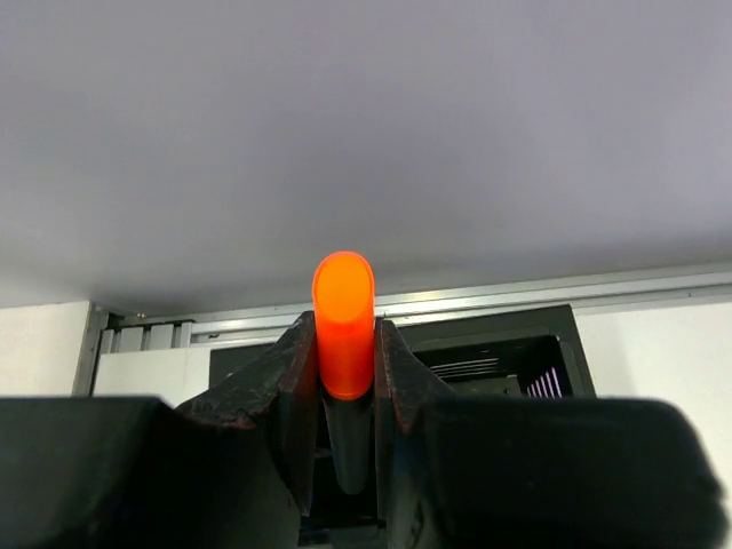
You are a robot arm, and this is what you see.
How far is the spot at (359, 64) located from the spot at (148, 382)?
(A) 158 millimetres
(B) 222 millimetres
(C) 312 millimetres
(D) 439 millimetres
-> C
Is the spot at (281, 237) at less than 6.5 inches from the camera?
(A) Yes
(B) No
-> B
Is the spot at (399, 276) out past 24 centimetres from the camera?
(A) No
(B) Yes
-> B
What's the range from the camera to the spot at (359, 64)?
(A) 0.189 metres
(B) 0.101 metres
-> A
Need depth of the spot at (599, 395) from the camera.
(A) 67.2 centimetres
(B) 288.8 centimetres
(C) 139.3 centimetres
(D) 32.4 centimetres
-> D
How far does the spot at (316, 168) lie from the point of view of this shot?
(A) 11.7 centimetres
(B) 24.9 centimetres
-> B
